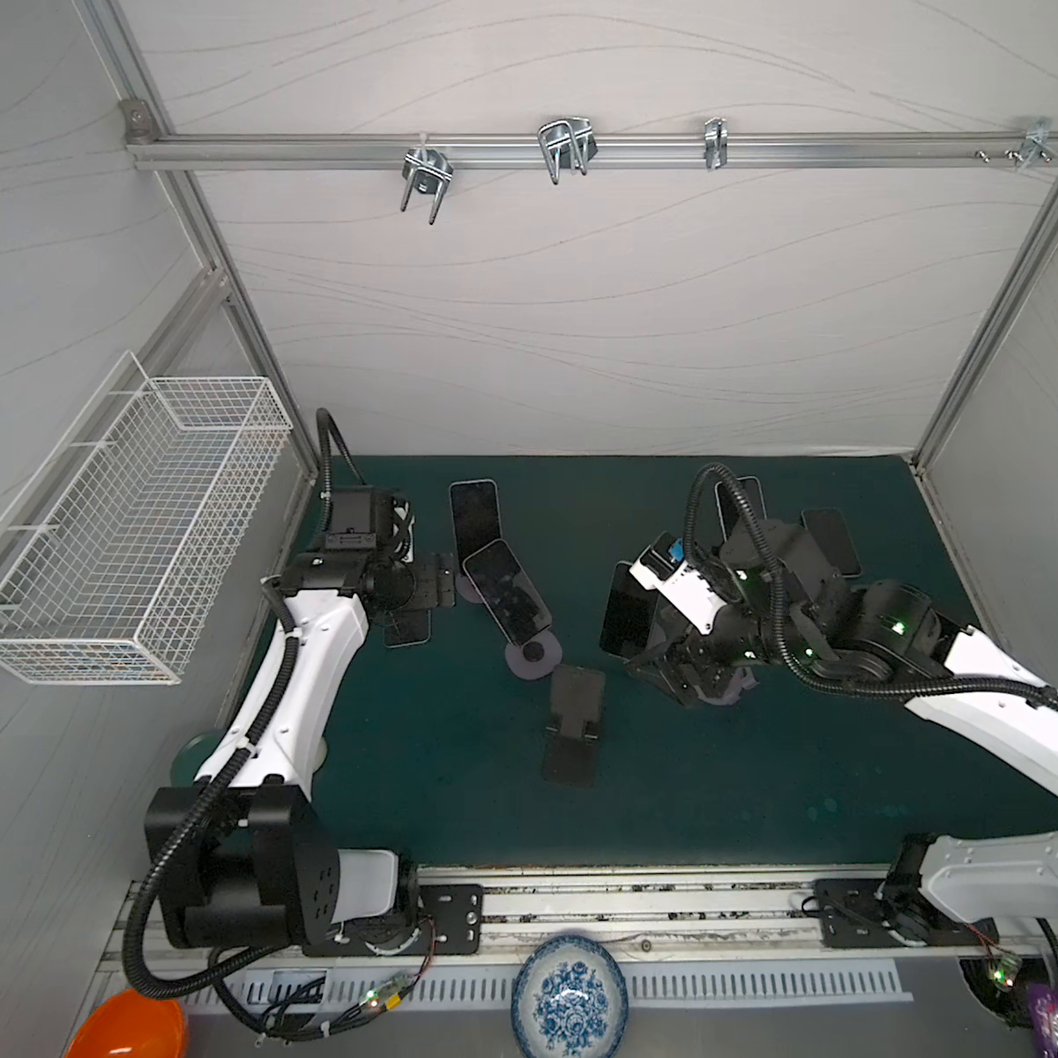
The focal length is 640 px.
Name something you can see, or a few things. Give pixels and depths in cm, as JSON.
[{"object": "black stand", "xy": [574, 763], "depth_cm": 87.1}, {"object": "white wire basket", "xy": [106, 565], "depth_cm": 69.2}, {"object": "purple round stand", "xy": [540, 657], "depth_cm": 97.5}, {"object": "aluminium base rail", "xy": [944, 910], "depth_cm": 62.9}]
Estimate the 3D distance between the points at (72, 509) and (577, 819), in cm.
67.0
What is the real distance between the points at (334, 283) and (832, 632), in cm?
88.3
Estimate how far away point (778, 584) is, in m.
0.482
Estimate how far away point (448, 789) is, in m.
0.852
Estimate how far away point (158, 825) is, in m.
0.400
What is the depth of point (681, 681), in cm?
58.7
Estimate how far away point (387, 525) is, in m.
0.671
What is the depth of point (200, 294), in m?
0.897
